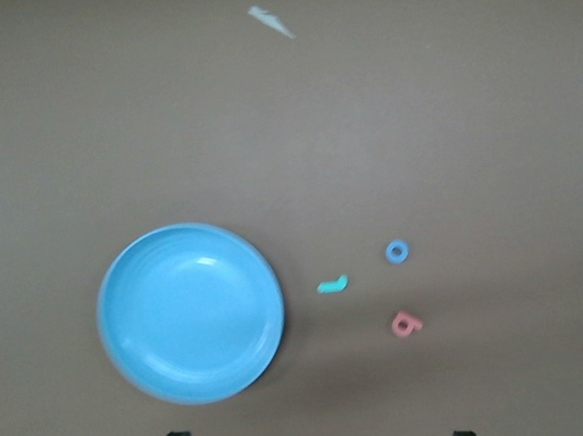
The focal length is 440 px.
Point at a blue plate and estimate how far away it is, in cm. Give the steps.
Location: (192, 308)
Edge pixels: (98, 313), (283, 313)
Size in the image = 283 − 98 = 185 px
Real size ≈ 19.9 cm
Depth = focal length × real size ÷ size in the image = 440 × 19.9 ÷ 185 = 47.3 cm
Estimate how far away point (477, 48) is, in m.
0.482
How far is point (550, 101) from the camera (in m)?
0.492
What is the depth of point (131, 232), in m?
0.489
